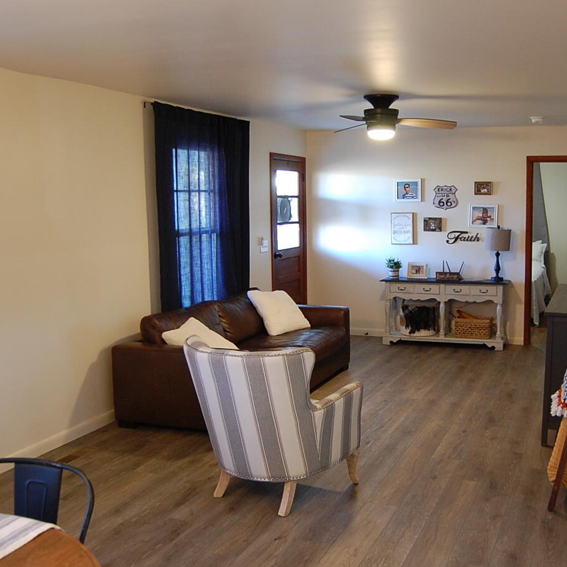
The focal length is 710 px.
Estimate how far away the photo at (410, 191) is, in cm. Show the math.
Edges: (395, 190), (422, 190)
Real size ≈ 30.6 cm
Size in the image = 422 − 395 = 27 px
Depth = focal length × real size ÷ size in the image = 710 × 30.6 ÷ 27 = 804.7 cm
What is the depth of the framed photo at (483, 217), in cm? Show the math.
Edges: (469, 216), (498, 216)
Real size ≈ 32.5 cm
Size in the image = 498 − 469 = 29 px
Depth = focal length × real size ÷ size in the image = 710 × 32.5 ÷ 29 = 795.7 cm
